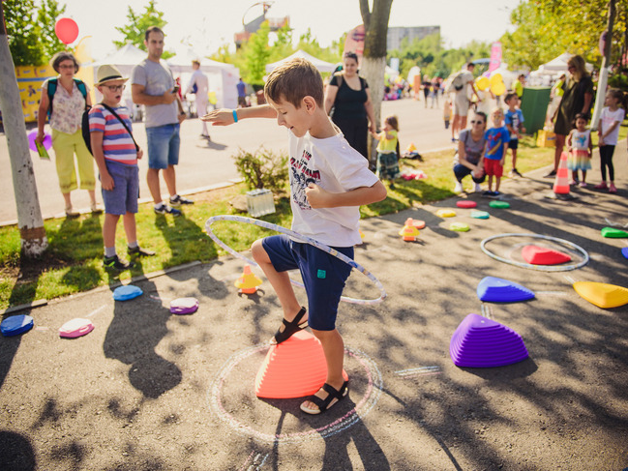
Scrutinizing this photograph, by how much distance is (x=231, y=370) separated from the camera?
3419mm

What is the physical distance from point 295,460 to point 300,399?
0.58 meters

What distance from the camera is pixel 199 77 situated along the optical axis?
16488mm

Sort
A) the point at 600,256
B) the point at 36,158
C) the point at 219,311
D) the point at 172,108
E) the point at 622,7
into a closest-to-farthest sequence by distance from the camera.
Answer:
the point at 219,311 < the point at 600,256 < the point at 172,108 < the point at 36,158 < the point at 622,7

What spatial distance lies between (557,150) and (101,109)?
8.61m

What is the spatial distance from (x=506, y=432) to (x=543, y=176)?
8.28 metres

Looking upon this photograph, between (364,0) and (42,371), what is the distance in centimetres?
834

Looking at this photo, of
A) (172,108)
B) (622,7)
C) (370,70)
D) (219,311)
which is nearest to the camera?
(219,311)

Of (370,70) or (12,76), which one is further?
(370,70)

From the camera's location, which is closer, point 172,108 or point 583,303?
point 583,303

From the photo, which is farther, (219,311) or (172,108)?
(172,108)

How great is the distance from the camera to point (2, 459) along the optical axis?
8.62 feet

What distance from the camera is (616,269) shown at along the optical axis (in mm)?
5071

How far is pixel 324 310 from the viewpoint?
2767 mm

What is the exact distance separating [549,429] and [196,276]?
12.4ft

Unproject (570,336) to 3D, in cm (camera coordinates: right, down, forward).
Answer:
(228, 90, 378)

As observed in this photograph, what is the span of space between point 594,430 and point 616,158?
436 inches

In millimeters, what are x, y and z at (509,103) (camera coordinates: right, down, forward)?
(5681, -3852, 12372)

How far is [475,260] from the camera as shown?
17.7ft

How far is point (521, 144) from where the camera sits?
13.3m

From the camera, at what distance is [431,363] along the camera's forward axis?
344cm

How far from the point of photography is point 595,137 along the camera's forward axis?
14.5 meters

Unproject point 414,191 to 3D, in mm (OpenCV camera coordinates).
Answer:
(1982, -876, 8420)
